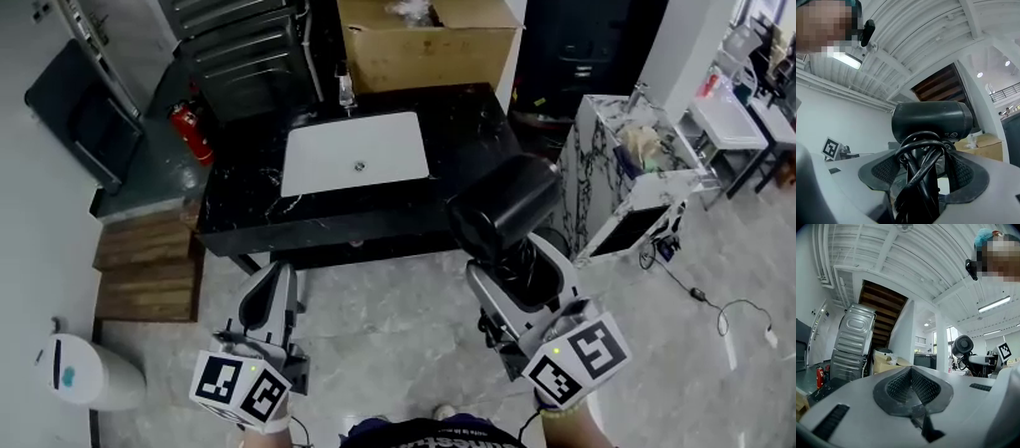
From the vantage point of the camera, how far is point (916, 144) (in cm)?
8.7

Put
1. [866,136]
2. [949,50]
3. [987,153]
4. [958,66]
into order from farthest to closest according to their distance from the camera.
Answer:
[866,136] → [958,66] → [949,50] → [987,153]

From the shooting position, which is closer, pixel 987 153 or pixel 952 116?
pixel 952 116

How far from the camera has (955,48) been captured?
0.95 m

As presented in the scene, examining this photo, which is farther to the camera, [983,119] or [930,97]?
[930,97]

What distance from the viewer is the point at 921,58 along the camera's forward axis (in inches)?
55.42

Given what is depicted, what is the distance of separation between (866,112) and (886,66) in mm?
1515

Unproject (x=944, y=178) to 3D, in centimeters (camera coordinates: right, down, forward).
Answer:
(35.4, 72.8, 56.7)

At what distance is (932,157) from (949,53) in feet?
5.49

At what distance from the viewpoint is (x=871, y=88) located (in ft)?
7.19

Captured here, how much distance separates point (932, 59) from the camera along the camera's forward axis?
128.7cm

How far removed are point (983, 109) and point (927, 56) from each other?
1551 mm

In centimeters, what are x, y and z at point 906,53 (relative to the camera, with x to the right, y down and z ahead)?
(-8.3, -120.8, 133.6)

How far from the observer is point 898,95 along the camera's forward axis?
2.41 m

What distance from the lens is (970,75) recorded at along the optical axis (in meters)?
0.87

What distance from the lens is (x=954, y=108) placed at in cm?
9.8

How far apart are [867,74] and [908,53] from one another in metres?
1.06

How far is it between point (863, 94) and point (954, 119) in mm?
2796

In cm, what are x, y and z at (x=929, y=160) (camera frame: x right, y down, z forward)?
(2.5, 6.2, 8.0)

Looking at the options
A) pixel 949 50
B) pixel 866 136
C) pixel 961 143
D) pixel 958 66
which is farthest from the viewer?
pixel 866 136

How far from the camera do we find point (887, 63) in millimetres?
1381

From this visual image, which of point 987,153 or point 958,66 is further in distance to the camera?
point 958,66

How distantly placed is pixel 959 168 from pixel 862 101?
8.575 feet
